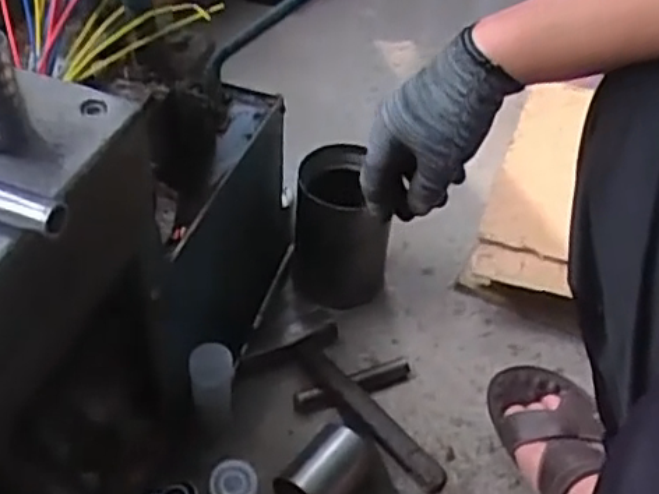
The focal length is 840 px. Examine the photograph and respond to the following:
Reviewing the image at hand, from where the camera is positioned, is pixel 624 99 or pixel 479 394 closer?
pixel 624 99

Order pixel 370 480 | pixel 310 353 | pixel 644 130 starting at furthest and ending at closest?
1. pixel 310 353
2. pixel 370 480
3. pixel 644 130

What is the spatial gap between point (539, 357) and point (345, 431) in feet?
0.968

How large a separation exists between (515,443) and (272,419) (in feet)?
0.863

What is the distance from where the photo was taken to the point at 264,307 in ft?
3.396

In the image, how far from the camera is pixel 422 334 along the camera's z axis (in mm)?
1037

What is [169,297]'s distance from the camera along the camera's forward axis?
833mm

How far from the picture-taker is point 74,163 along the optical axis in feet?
1.868

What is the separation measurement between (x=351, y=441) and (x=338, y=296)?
24.8 centimetres

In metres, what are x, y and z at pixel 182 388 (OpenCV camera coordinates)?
(-0.152, 0.147, 0.874)

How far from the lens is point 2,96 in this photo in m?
0.540

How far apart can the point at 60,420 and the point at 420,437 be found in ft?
1.256

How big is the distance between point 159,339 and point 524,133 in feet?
1.999

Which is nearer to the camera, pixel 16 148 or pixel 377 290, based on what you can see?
pixel 16 148

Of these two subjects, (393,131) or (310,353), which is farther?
(310,353)

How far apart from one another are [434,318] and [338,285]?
129 mm

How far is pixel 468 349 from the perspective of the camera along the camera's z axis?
103.4cm

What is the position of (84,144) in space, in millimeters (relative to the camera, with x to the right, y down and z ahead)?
(-171, -72, 585)

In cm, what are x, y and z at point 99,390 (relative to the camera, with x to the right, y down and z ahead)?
(-22.3, 13.9, 82.2)

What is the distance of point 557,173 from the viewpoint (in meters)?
1.170

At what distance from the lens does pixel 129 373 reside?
2.739 feet

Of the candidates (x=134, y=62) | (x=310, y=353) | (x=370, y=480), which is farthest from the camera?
(x=310, y=353)

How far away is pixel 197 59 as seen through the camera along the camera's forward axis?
0.811m
